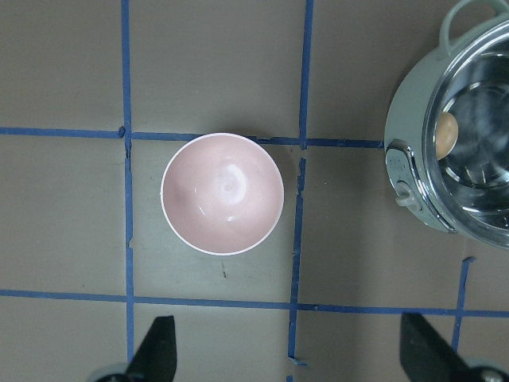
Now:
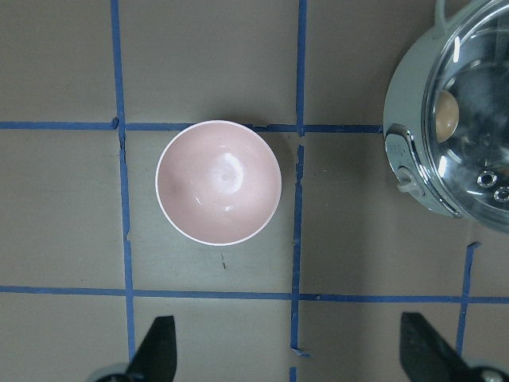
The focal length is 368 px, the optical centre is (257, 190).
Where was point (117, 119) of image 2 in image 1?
[123, 128]
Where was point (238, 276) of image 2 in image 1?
[238, 285]
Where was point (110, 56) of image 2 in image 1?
[119, 67]
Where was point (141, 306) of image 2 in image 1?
[142, 313]
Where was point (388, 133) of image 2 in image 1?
[389, 148]
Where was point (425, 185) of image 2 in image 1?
[423, 201]
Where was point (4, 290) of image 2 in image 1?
[4, 293]
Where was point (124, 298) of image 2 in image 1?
[124, 304]
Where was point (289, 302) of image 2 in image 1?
[287, 311]
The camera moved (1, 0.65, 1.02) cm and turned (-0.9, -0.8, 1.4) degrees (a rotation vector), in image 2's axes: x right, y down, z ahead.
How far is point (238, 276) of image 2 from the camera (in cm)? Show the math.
In image 1: (238, 285)
Lens distortion: small
Corrected for the turn = (238, 285) rotated by (0.9, 0.8, -1.4) degrees = (245, 279)
Disparity in x = 245 - 238 = 7 px, too small to triangulate
Depth ≈ 52.1 cm
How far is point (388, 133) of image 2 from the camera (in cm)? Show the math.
In image 1: (389, 148)
Lens distortion: small
Corrected for the turn = (389, 148) rotated by (0.9, 0.8, -1.4) degrees = (394, 139)
Disparity in x = 394 - 388 = 6 px, too small to triangulate
Depth ≈ 43.3 cm
